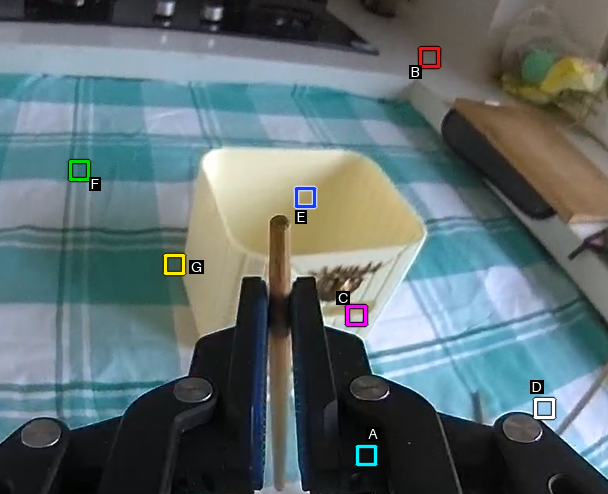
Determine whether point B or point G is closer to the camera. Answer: point G
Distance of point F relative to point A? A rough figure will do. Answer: about 51 centimetres
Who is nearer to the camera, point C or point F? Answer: point C
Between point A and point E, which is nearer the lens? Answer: point A
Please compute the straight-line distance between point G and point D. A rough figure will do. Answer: about 38 centimetres
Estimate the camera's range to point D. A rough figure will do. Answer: about 43 centimetres
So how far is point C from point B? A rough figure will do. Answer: about 79 centimetres
